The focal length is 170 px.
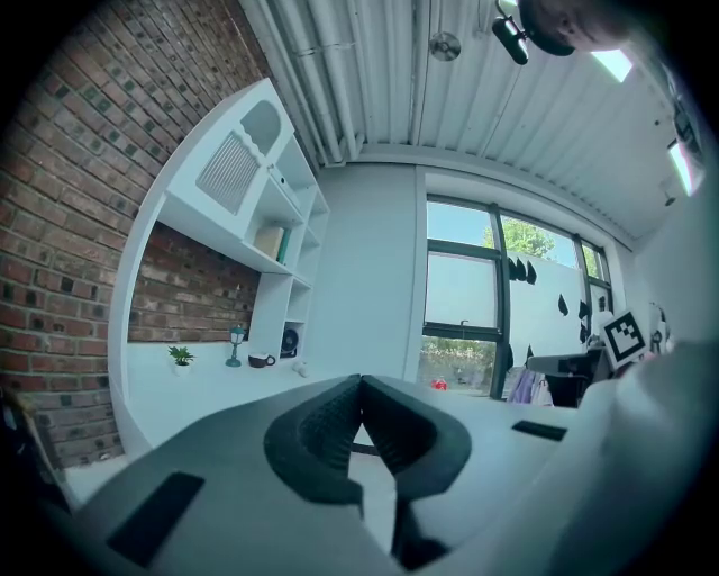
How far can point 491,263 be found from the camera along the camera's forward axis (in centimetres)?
159.9

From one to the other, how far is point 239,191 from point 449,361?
6.422 ft

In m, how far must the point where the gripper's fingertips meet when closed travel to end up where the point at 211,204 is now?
0.599

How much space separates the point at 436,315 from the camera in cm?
153.3

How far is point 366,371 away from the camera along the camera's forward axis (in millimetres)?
1157

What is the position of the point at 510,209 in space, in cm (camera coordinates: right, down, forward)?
(200.9, -103.9, 169.6)

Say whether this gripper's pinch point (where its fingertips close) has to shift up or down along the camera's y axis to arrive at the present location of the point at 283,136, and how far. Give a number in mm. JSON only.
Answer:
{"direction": "up", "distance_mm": 770}

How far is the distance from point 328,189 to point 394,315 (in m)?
1.422

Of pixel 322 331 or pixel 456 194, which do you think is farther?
pixel 456 194

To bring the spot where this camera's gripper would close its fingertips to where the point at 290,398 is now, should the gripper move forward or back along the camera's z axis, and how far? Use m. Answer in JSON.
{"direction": "back", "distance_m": 0.039}

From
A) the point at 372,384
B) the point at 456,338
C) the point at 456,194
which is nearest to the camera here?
the point at 372,384

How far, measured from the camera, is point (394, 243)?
140.5 centimetres

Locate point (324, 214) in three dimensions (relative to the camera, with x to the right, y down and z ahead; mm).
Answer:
(-295, -618, 1345)

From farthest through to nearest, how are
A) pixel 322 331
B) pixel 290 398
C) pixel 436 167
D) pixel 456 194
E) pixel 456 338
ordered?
pixel 456 194 → pixel 436 167 → pixel 456 338 → pixel 322 331 → pixel 290 398

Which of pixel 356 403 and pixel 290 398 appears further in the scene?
pixel 356 403

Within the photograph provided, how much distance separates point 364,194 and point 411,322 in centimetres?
128.9

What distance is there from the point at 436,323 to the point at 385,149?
193.8 centimetres

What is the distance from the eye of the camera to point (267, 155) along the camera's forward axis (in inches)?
21.82

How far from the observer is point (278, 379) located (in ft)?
2.151

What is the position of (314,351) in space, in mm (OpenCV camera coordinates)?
(-340, 478, 1208)

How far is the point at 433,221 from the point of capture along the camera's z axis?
1.771 meters

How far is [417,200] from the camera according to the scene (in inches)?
58.95

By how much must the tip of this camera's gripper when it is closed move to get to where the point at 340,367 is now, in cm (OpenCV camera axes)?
(-14.2, 52.8, 106.2)

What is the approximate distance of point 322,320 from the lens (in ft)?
4.154

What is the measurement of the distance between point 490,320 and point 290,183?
2151 millimetres

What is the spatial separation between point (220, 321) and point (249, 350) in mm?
240

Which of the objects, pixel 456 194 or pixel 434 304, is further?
pixel 456 194
